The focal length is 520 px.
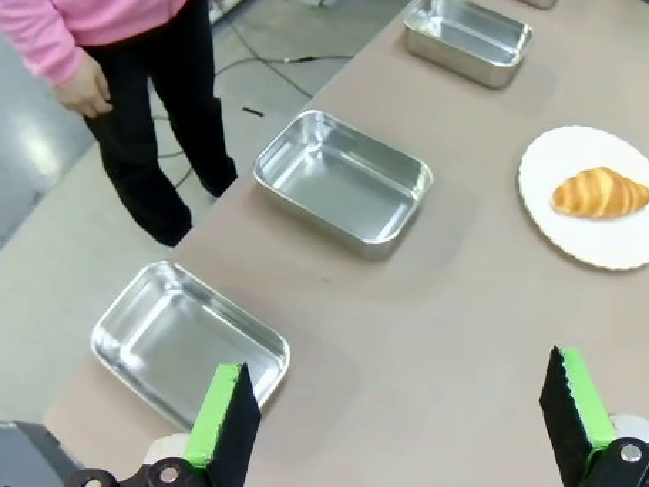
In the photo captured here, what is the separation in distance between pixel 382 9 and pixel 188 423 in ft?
6.97

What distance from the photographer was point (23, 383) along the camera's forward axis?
1405mm

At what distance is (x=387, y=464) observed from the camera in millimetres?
468

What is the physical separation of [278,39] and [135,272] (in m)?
1.15

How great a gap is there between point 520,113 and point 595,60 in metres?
0.22

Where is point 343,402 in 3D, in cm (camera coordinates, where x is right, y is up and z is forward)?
(1.8, -15.9, 50.1)

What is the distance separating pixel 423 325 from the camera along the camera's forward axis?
54.0 centimetres

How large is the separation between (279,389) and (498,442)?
22.8 centimetres

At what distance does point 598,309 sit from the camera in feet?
1.77

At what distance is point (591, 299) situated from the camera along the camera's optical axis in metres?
0.55

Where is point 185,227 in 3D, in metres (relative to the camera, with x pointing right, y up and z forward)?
(-0.419, 0.048, 1.522)

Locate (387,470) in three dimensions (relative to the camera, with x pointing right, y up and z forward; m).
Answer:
(0.059, -0.220, 0.465)

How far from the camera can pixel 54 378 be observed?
1.42 metres

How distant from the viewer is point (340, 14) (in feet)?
7.04

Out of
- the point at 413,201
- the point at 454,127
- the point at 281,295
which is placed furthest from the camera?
the point at 454,127

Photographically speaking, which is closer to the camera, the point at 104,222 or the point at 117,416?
the point at 117,416

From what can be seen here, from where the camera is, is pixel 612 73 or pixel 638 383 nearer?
pixel 638 383

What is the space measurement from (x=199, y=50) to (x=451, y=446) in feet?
3.18

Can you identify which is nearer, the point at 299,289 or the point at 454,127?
the point at 299,289

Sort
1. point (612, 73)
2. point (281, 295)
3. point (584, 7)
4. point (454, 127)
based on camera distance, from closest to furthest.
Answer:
point (281, 295) → point (454, 127) → point (612, 73) → point (584, 7)

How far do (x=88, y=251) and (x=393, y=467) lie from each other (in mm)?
1448

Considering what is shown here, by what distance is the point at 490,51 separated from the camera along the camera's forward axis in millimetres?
746

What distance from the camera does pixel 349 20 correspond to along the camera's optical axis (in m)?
2.13
